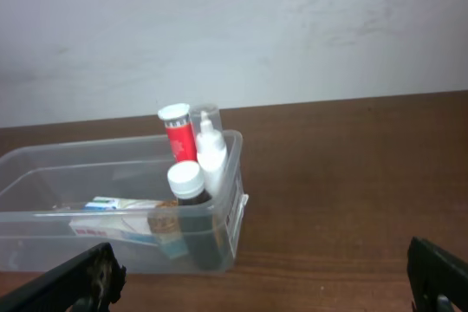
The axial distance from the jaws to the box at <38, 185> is 27.3 cm.
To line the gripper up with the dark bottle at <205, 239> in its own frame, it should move 4.3 cm to the left and 11.2 cm down.
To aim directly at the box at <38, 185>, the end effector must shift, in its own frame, down.
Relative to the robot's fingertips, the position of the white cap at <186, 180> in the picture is higher.
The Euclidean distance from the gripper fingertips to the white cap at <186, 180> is 18.4 cm.
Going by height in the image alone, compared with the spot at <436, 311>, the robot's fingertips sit higher.
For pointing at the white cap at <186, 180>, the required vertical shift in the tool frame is down.
